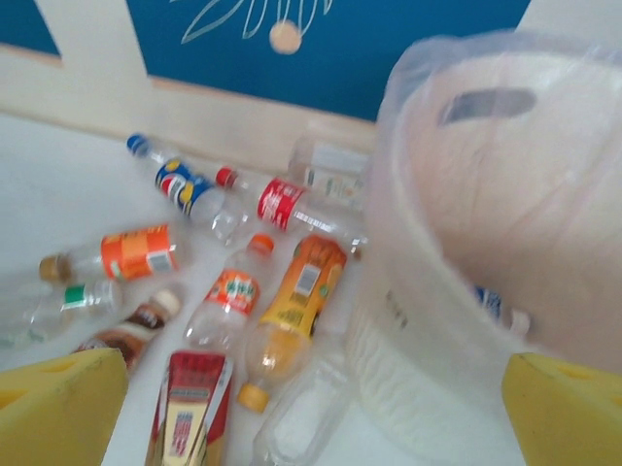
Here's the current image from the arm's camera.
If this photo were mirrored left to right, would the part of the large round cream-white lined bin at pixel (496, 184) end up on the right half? no
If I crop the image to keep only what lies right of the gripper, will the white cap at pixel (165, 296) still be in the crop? no
